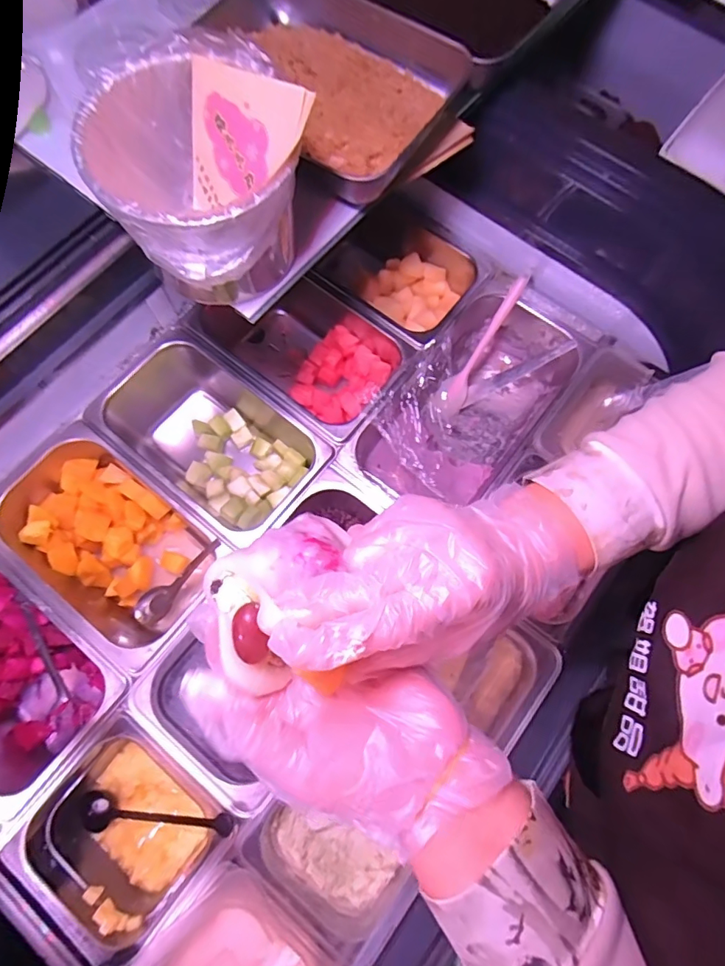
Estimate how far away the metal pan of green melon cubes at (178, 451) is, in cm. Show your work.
Edge pixels: (129, 372), (293, 507)
Physical size ≈ 26.2 cm
Apparent size = √((293 − 129)² + (507 − 372)²) = 212 px
Focal length ≈ 490 px
Depth = focal length × physical size / apparent size = 490 × 26.2 / 212 = 60.6 cm
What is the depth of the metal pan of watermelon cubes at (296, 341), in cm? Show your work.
Edge pixels: (202, 306), (356, 427)
Physical size ≈ 25.7 cm
Apparent size = √((356 − 202)² + (427 − 306)²) = 196 px
Depth = focal length × physical size / apparent size = 490 × 25.7 / 196 = 64.2 cm
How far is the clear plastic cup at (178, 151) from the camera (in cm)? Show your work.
Edge pixels: (195, 29), (197, 302)
Physical size ≈ 20.8 cm
Apparent size = √((197 − 195)² + (302 − 29)²) = 273 px
Depth = focal length × physical size / apparent size = 490 × 20.8 / 273 = 37.3 cm
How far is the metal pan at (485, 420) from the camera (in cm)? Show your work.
Edge pixels: (531, 309), (398, 494)
Physical size ≈ 29.1 cm
Apparent size = √((531 − 398)² + (494 − 309)²) = 228 px
Depth = focal length × physical size / apparent size = 490 × 29.1 / 228 = 62.5 cm
